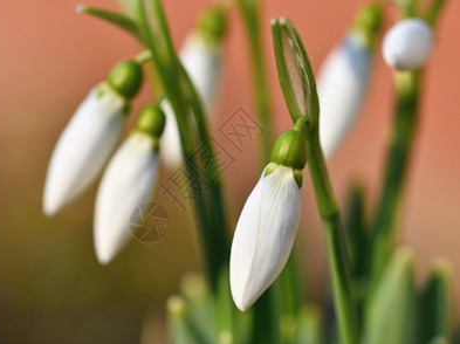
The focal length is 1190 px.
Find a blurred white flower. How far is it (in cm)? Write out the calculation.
Pixel: (200, 76)
Edges: (167, 165), (218, 9)
Size in the image = sqrt((218 - 167)^2 + (165 - 9)^2) = 164 px
True size ≈ 3.1 cm
Depth = focal length * true size / size in the image = 1190 * 3.1 / 164 = 22.5 cm
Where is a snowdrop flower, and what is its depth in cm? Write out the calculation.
Pixel: (269, 221)
Edges: (241, 308), (297, 132)
Size in the image = sqrt((297 - 241)^2 + (308 - 132)^2) = 185 px
True size ≈ 2.5 cm
Depth = focal length * true size / size in the image = 1190 * 2.5 / 185 = 16.1 cm
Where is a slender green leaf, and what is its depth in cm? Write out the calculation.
Pixel: (295, 71)
Edges: (280, 19), (314, 129)
Size in the image = sqrt((314 - 280)^2 + (129 - 19)^2) = 115 px
True size ≈ 1.6 cm
Depth = focal length * true size / size in the image = 1190 * 1.6 / 115 = 16.6 cm
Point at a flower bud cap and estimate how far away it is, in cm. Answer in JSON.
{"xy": [290, 150], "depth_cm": 16.2}
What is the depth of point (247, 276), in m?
0.160
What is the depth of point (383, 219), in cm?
22.3
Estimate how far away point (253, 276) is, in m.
0.160
